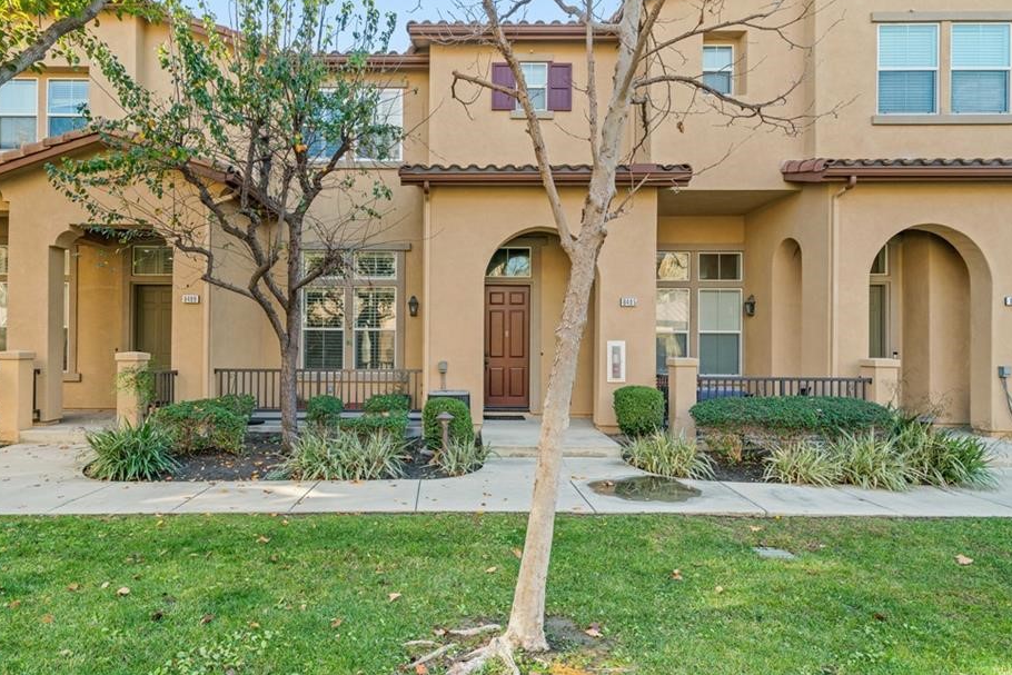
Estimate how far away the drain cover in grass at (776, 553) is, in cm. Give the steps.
Edges: (753, 551), (795, 555)
Physical size ≈ 34.3 cm
Size in pixels = √((795 - 753)² + (555 - 551)²) = 42 px
Focal length ≈ 550 px
Distance = focal length · physical size / size in pixels = 550 · 34.3 / 42 = 449.2 cm
